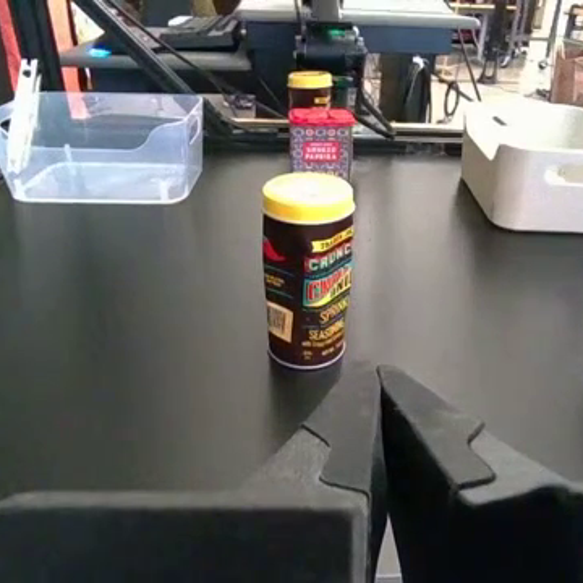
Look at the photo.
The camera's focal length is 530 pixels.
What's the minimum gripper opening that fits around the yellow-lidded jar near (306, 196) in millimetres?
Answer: 49 mm
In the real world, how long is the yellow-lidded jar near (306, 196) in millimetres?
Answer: 118 mm
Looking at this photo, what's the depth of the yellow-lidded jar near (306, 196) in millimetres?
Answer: 276 mm
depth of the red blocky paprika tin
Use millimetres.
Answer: 546 mm
